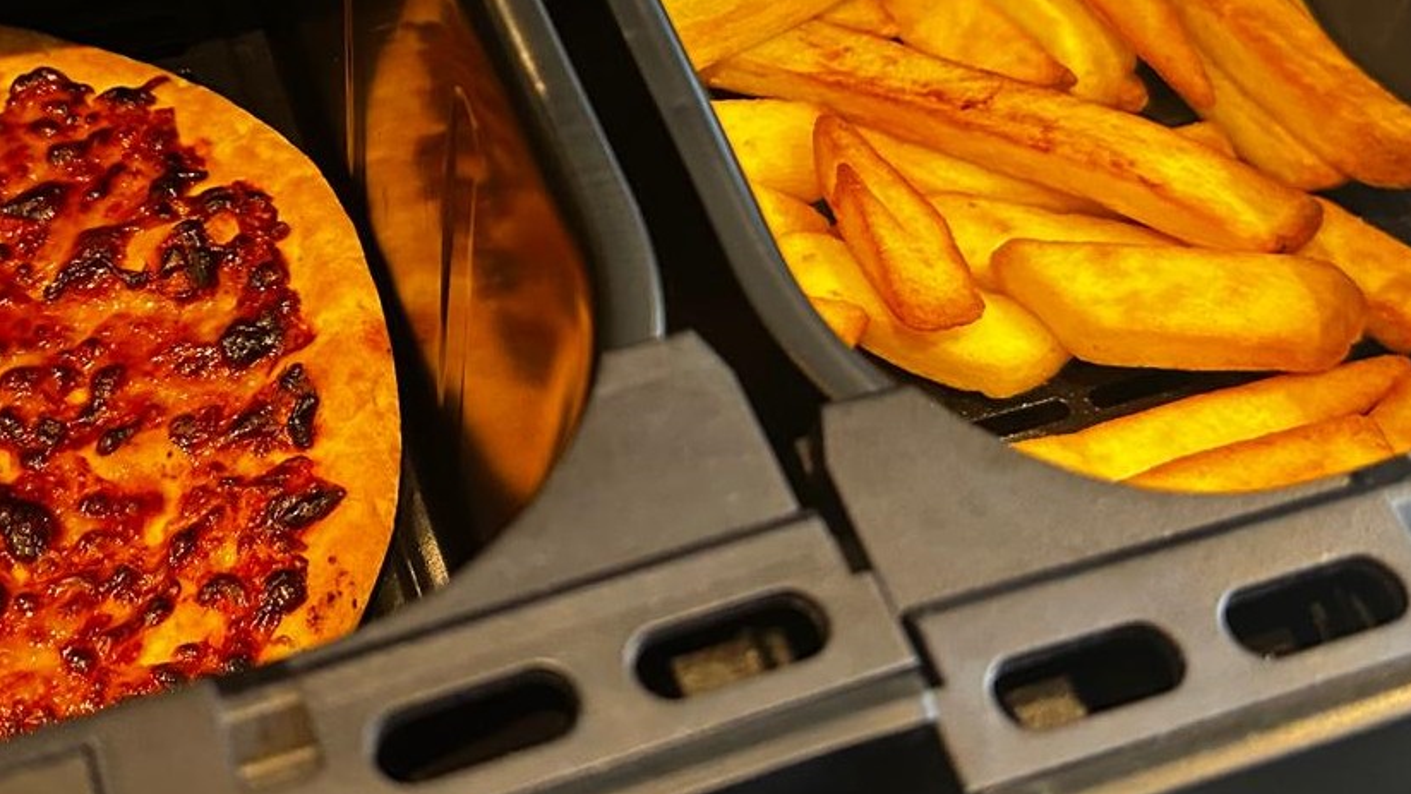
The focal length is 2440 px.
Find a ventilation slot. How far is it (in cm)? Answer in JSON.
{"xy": [477, 727], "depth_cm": 31.8}
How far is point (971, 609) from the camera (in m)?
0.279
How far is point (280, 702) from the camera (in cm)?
26.8
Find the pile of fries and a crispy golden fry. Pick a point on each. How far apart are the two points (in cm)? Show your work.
Pile of fries: at (1038, 102), depth ≈ 40.2 cm
Crispy golden fry: at (1029, 134), depth ≈ 39.9 cm
Difference in the image plane ≈ 0.6 cm
Depth difference = 40.2 − 39.9 = 0.3 cm
Straight-line distance = √(difference in the image plane² + depth difference²) = √(0.6² + 0.3²) = 0.7 cm
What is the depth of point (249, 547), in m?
0.377
